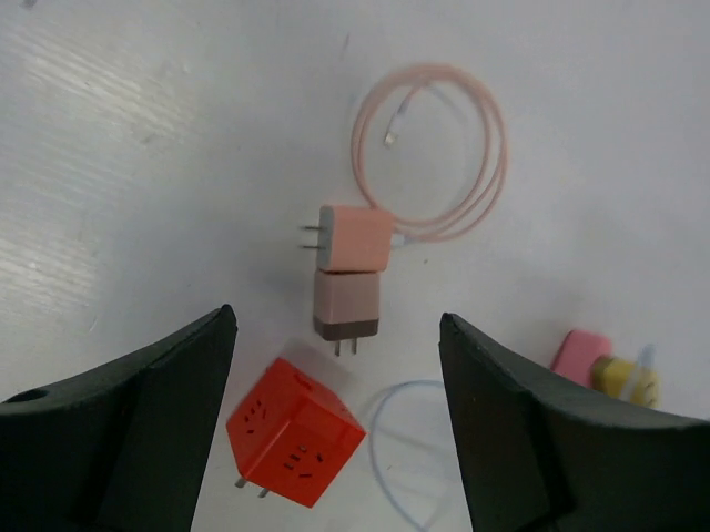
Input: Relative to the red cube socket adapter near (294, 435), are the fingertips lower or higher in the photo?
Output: higher
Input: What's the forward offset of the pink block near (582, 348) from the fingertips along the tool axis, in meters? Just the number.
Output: 0.125
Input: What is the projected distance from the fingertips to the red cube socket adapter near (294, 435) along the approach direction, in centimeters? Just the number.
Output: 0.5
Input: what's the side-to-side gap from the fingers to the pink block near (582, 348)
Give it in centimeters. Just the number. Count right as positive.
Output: 22.4
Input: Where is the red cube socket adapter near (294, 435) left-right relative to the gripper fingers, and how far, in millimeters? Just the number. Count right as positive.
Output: -29
